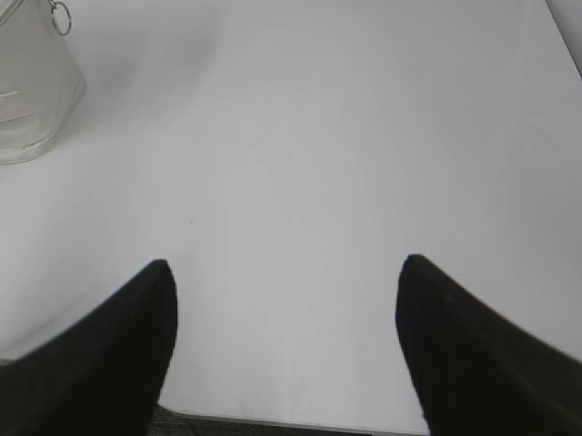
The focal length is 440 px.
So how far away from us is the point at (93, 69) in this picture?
46 cm.
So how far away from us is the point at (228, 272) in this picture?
32 cm.
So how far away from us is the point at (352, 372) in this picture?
27 cm.
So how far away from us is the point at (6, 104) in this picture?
34 cm.
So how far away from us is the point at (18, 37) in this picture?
33 cm.
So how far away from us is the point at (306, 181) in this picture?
36 cm.
